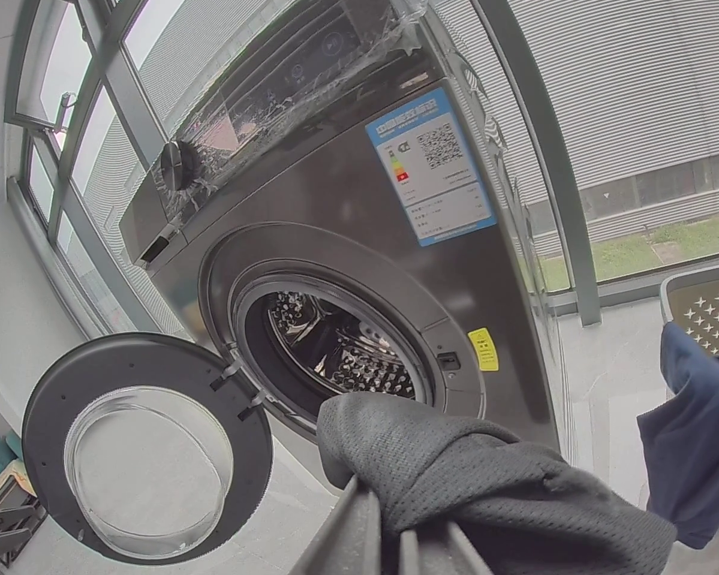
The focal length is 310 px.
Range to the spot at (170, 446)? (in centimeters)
roughly 44 cm

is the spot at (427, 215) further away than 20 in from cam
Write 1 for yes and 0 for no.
0

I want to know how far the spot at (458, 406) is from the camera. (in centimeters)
roughly 36 cm

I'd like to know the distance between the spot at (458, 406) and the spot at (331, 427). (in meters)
roughly 0.30 m

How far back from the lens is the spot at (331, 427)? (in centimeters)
roughly 10 cm

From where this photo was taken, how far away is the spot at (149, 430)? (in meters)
roughly 0.43 m

